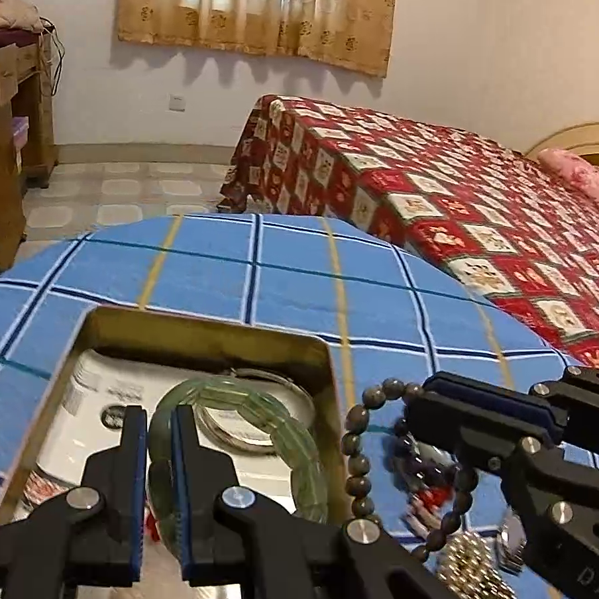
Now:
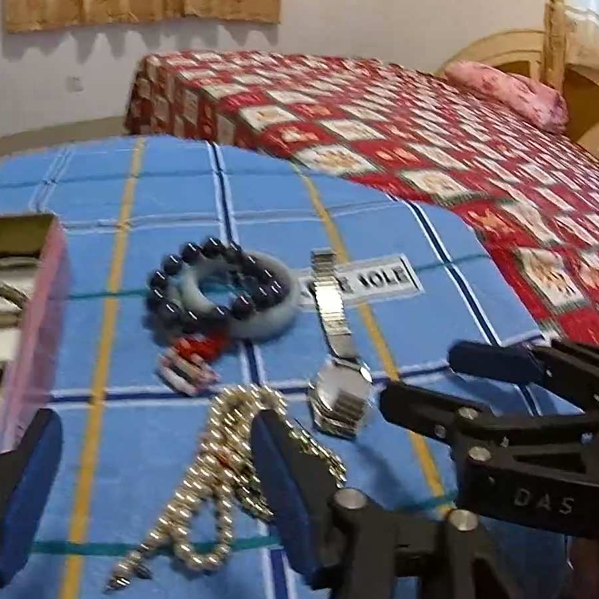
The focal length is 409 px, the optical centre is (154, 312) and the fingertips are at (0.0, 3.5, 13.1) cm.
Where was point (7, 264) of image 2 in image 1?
[244, 373]
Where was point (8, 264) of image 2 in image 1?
[245, 374]
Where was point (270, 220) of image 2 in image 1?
[463, 357]
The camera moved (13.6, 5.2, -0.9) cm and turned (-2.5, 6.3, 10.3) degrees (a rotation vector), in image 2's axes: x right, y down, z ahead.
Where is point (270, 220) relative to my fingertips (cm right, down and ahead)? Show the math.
Same point in image 1: (463, 357)
Lens distortion: too large to triangulate
Estimated depth ≈ 29.9 cm
Right of the camera ≈ 8.9 cm
Down from the camera ≈ -7.1 cm
From the fingertips = (right, down, depth) - fingertips = (8.9, -7.1, 29.9) - (0.0, 3.5, 13.1) = (8.9, -10.6, 16.8) cm
Between the fingers? no
